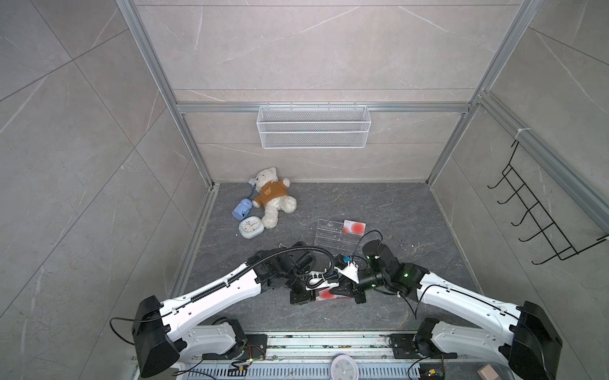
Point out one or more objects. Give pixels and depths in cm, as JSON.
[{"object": "pink white credit card", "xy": [349, 226], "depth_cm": 94.4}, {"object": "clear acrylic card stand", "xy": [330, 232], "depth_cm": 96.9}, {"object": "white wire mesh basket", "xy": [288, 129], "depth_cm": 90.1}, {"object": "aluminium base rail", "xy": [284, 356], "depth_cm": 74.3}, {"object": "white teddy bear orange shirt", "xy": [271, 196], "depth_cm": 106.7}, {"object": "white round clock", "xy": [343, 367], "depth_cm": 69.8}]
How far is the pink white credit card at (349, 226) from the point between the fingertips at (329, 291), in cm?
30.7
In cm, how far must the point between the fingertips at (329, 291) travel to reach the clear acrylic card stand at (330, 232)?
29.8
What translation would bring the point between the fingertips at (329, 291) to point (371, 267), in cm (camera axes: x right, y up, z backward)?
11.0, 9.6, 7.3
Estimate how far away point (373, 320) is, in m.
0.80
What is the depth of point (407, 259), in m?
0.96
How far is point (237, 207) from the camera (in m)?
1.06
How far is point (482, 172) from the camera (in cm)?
91.9
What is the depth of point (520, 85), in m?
0.77
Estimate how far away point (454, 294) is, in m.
0.50
